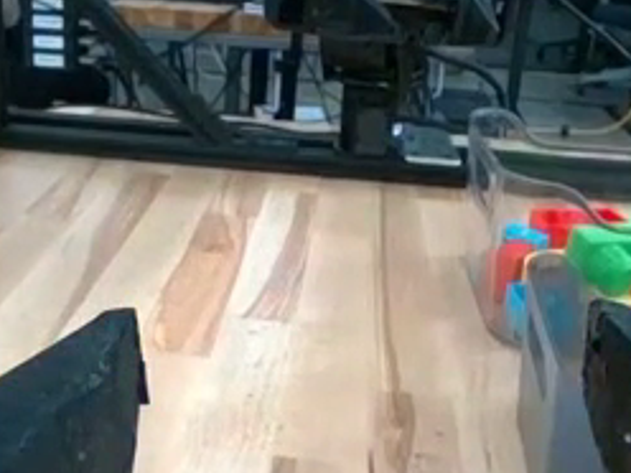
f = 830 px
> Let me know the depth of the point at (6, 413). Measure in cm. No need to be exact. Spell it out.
eight centimetres
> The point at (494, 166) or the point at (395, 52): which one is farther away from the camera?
the point at (395, 52)
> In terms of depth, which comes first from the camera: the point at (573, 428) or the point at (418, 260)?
the point at (573, 428)
